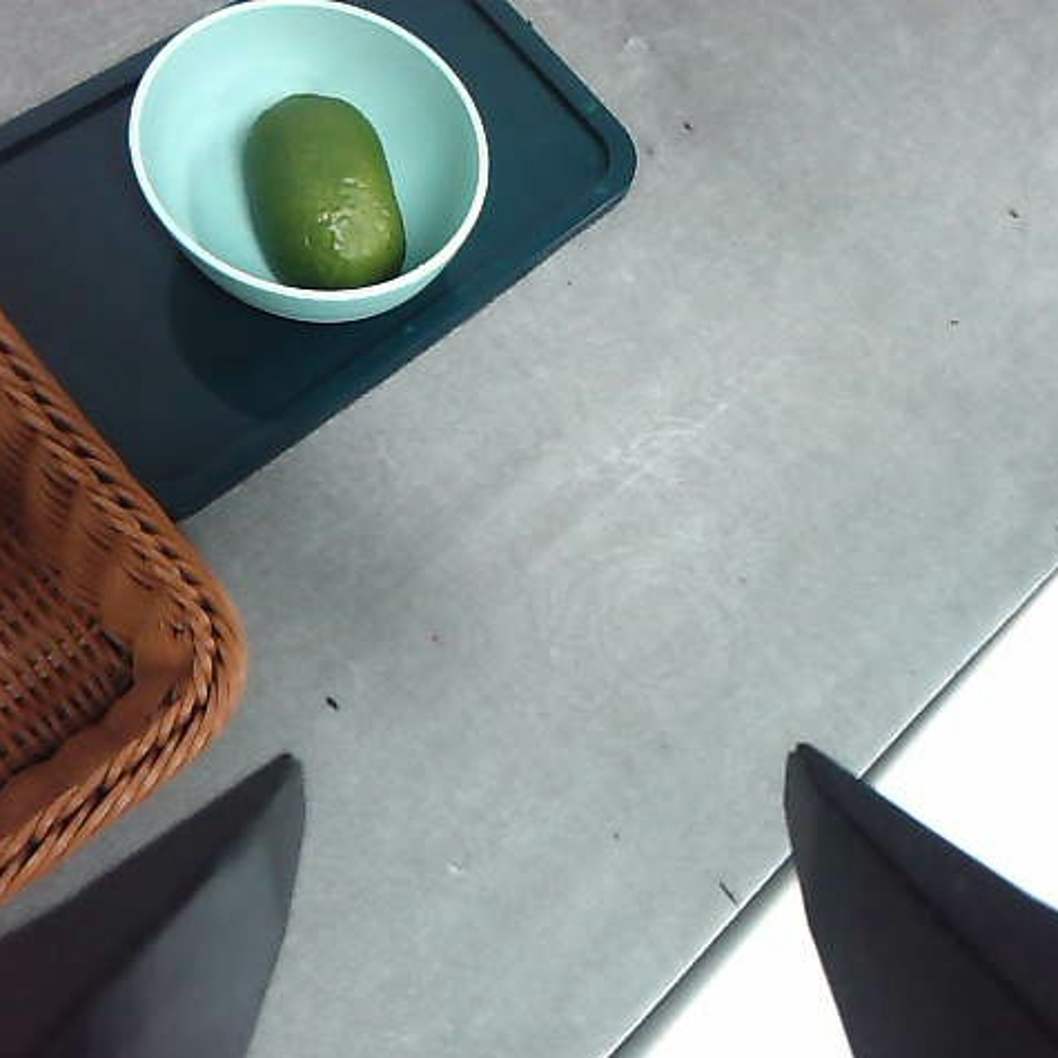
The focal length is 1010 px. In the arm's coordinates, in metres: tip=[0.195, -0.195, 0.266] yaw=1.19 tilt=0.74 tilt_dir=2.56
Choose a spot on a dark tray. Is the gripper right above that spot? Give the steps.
Dark tray: pixel (90, 335)
Going straight down, the gripper lands at: (429, 870)
Error right in the picture ≈ -0.132 m
Error up in the picture ≈ 0.187 m
Picture right, in the arm's axes = (cos(yaw), sin(yaw)) = (cos(1.19), sin(1.19)) = (0.372, 0.928)
Picture up, in the arm's axes = (-sin(yaw), cos(yaw)) = (-0.928, 0.372)
Move = error right × picture right + error up × picture up = -0.132 × (0.372, 0.928) + 0.187 × (-0.928, 0.372) = (-0.223, -0.053) m
New position = tip + move = (0.195, -0.195) + (-0.223, -0.053) = (-0.028, -0.248) m
Length of the move = √((-0.223)² + (-0.053)²) = 0.229 m
Lined up (within 0.02 m)? 0.229 ≥ 0.02, so no
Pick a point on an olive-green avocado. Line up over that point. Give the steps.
Olive-green avocado: pixel (326, 188)
Going straight down, the gripper lands at: (429, 870)
Error right in the picture ≈ -0.049 m
Error up in the picture ≈ 0.229 m
Picture right, in the arm's axes = (cos(yaw), sin(yaw)) = (cos(1.19), sin(1.19)) = (0.372, 0.928)
Picture up, in the arm's axes = (-sin(yaw), cos(yaw)) = (-0.928, 0.372)
Move = error right × picture right + error up × picture up = -0.049 × (0.372, 0.928) + 0.229 × (-0.928, 0.372) = (-0.231, 0.040) m
New position = tip + move = (0.195, -0.195) + (-0.231, 0.040) = (-0.036, -0.155) m
Length of the move = √((-0.231)² + 0.040²) = 0.234 m
Lined up to begin with (within 0.02 m)? 0.234 ≥ 0.02, so no
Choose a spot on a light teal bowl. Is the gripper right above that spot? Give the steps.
Light teal bowl: pixel (192, 188)
Going straight down, the gripper lands at: (429, 870)
Error right in the picture ≈ -0.098 m
Error up in the picture ≈ 0.237 m
Picture right, in the arm's axes = (cos(yaw), sin(yaw)) = (cos(1.19), sin(1.19)) = (0.372, 0.928)
Picture up, in the arm's axes = (-sin(yaw), cos(yaw)) = (-0.928, 0.372)
Move = error right × picture right + error up × picture up = -0.098 × (0.372, 0.928) + 0.237 × (-0.928, 0.372) = (-0.256, -0.003) m
New position = tip + move = (0.195, -0.195) + (-0.256, -0.003) = (-0.061, -0.198) m
Length of the move = √((-0.256)² + (-0.003)²) = 0.256 m
Lined up (within 0.02 m)? 0.256 ≥ 0.02, so no
